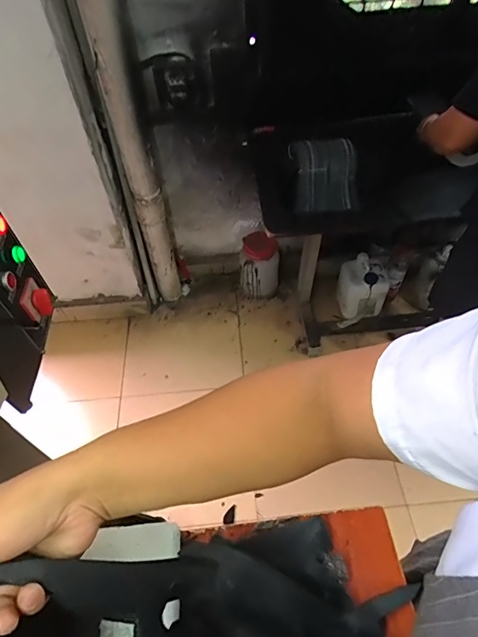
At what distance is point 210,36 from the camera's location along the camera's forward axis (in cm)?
109.8

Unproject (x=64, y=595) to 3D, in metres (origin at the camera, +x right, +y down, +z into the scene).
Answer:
(-0.120, 0.191, 0.284)

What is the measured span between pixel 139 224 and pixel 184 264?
1.255ft

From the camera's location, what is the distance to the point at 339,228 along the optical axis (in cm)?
122.2

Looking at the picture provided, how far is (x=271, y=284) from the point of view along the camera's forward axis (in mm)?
1860

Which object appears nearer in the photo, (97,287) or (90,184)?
(90,184)

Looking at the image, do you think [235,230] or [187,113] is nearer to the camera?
[187,113]

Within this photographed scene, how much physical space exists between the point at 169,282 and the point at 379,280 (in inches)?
35.60

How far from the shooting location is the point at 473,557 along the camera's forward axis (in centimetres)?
22.3

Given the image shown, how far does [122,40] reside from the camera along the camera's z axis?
105.8 centimetres

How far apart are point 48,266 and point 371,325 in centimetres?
138.1

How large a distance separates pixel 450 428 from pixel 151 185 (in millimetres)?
1354

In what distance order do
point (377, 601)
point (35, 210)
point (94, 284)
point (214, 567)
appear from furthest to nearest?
point (94, 284)
point (35, 210)
point (377, 601)
point (214, 567)

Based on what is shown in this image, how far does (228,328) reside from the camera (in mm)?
1827

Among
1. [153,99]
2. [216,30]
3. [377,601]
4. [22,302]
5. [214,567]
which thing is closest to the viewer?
[214,567]

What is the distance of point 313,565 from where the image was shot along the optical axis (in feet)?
1.221

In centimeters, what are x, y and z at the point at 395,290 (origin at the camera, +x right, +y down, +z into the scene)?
(69.0, -12.4, 181.4)

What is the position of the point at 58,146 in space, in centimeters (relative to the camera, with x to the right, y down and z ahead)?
(-53.7, -51.3, 122.5)

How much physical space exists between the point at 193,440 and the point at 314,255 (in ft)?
4.216

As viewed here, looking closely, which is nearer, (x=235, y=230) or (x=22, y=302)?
(x=22, y=302)

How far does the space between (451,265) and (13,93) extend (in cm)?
131.0

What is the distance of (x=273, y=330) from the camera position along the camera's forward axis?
6.010 ft

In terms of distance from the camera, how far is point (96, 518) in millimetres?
300
